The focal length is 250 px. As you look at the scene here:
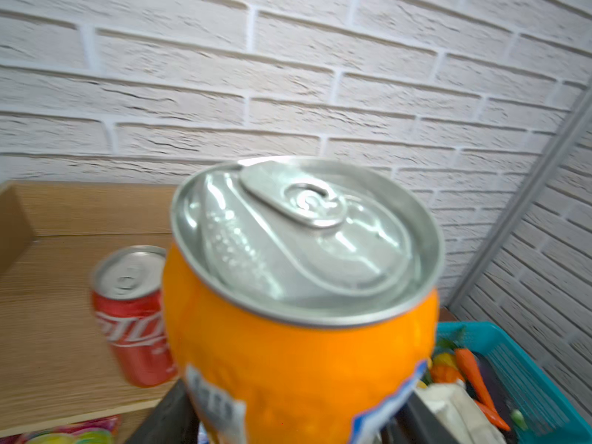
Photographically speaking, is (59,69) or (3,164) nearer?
(59,69)

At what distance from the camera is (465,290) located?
2.712 feet

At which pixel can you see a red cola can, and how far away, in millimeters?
(133, 319), 169 millimeters

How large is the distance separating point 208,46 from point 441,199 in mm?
567

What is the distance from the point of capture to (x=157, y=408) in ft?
0.23

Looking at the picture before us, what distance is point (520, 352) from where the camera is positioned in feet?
2.01

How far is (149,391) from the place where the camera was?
22.3 centimetres

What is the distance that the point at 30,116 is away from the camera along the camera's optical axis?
0.31m

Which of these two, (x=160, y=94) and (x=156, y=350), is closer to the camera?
(x=156, y=350)

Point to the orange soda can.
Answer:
(298, 307)

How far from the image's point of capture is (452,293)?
854 millimetres

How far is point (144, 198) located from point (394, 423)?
0.41 meters

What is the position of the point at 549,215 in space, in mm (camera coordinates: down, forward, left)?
(-15, 635, -630)

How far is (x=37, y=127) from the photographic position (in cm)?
31.5

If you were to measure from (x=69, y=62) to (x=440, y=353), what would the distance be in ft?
2.88

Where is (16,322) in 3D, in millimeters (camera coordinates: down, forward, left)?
(100, 253, 297)

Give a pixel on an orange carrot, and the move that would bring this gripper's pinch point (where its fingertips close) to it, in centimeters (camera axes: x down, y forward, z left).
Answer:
(473, 373), offset (27.5, 48.5, -41.5)

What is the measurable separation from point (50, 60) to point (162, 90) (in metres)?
0.12

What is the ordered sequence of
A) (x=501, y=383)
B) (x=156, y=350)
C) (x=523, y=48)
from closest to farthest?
1. (x=156, y=350)
2. (x=523, y=48)
3. (x=501, y=383)

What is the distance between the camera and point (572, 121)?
579mm
